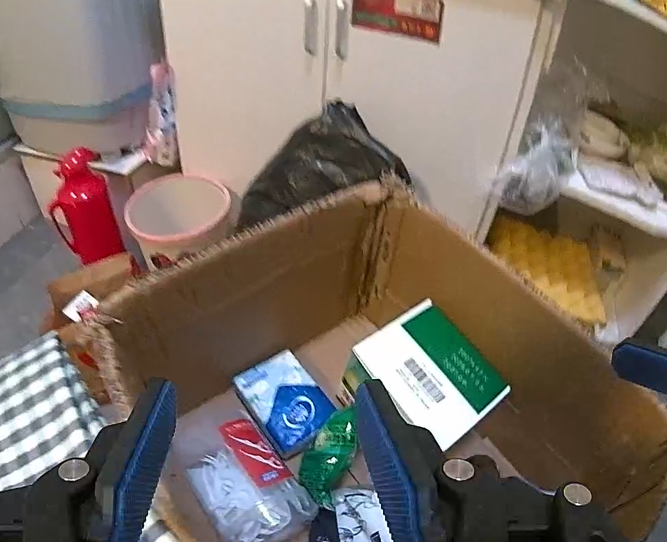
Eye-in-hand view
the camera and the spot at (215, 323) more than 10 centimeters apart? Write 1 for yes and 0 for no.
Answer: 1
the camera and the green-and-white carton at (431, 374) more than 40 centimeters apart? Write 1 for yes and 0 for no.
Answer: 0
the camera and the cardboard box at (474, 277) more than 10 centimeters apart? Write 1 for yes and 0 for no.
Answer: 1
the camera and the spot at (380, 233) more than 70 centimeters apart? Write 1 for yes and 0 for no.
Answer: 0
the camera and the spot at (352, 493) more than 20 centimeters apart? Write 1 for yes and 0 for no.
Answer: 1
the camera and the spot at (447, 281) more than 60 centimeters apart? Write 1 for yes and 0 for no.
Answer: 0
